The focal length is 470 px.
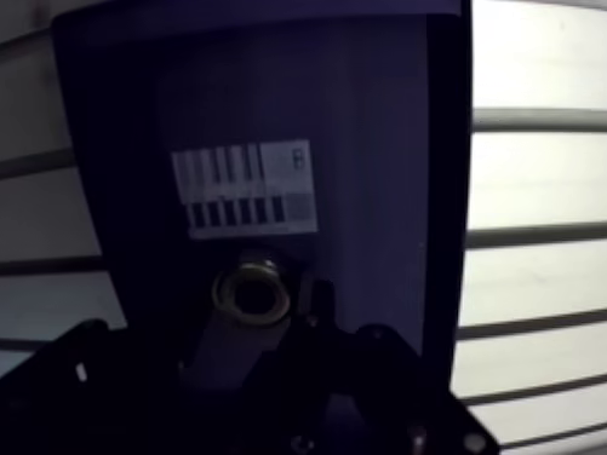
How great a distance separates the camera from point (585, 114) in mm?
157

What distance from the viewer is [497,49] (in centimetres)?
14.5

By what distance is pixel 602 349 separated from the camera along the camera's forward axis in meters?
0.206

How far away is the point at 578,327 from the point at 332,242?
13.7 centimetres

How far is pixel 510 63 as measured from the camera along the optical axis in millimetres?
147

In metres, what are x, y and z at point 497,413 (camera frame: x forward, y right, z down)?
(0.229, 0.108, 0.104)

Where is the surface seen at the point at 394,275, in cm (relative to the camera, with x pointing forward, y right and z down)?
(18.1, 3.6, 1.9)

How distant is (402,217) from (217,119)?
0.076 meters

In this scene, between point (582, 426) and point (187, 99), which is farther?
point (582, 426)

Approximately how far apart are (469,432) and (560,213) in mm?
123

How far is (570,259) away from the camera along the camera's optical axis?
18.2 cm

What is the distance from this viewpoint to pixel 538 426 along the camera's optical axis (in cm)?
23.5

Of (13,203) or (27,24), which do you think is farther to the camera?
(13,203)

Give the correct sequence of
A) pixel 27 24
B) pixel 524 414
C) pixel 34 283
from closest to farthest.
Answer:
pixel 27 24, pixel 34 283, pixel 524 414

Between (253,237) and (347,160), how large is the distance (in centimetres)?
4.6

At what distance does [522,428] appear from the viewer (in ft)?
0.773

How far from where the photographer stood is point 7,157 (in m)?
0.172

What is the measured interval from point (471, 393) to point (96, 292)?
0.194 meters

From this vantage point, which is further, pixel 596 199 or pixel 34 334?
pixel 34 334

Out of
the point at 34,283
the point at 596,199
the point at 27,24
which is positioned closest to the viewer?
the point at 27,24

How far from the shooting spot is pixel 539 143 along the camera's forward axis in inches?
6.31

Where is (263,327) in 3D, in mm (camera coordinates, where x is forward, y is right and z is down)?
(181, -16, 40)
